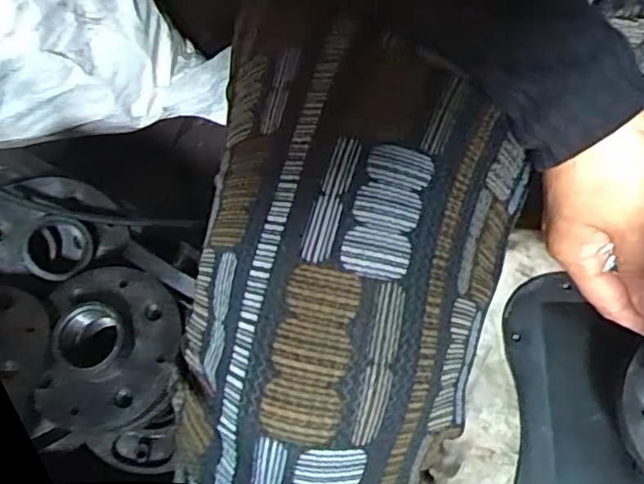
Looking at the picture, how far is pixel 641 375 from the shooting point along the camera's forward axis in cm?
32.5

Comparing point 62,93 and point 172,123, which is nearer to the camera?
point 62,93

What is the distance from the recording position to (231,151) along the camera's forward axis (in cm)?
30.0

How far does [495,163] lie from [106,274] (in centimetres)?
24.7

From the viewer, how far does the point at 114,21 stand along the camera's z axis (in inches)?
26.43

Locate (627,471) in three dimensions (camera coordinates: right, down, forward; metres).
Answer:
(0.175, 0.131, 0.359)

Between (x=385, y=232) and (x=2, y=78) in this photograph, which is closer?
(x=385, y=232)

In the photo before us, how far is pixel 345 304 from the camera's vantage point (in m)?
0.23

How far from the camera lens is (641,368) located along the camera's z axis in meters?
0.33

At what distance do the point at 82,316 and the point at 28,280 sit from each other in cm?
6.0

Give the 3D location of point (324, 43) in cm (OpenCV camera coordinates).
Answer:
(0.1, -9.3, 29.5)

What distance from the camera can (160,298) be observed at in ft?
1.25

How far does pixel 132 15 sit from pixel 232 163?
0.48 metres

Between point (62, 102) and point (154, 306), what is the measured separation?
0.38m

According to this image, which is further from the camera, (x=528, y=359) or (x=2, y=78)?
(x=2, y=78)

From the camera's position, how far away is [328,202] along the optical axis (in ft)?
0.82

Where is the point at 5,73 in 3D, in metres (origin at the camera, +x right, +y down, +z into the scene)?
(-0.310, -0.164, 0.614)

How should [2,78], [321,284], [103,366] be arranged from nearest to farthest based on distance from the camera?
[321,284] → [103,366] → [2,78]

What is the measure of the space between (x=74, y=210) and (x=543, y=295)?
323 millimetres

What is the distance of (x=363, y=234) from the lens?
0.24 meters

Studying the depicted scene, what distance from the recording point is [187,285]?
1.249 ft

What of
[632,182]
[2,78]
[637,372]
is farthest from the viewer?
[2,78]

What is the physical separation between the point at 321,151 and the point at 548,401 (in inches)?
9.19
